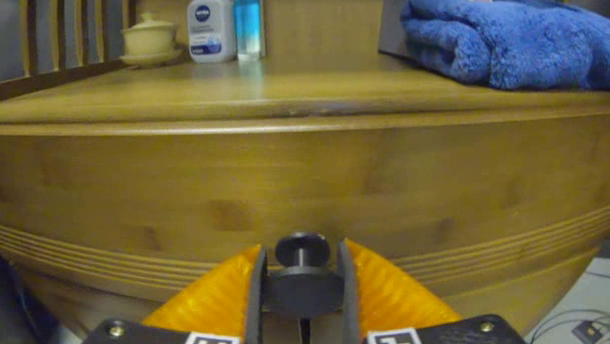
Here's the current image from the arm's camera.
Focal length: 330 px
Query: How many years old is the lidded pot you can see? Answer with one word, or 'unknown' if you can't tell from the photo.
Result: unknown
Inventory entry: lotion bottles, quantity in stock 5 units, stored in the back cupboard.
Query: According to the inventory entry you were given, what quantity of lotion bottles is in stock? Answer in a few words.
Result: 5 units
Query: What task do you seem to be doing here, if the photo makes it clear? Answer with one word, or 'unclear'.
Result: unclear
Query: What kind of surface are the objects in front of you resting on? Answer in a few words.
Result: a wooden tabletop
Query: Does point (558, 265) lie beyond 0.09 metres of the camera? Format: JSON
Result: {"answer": true}
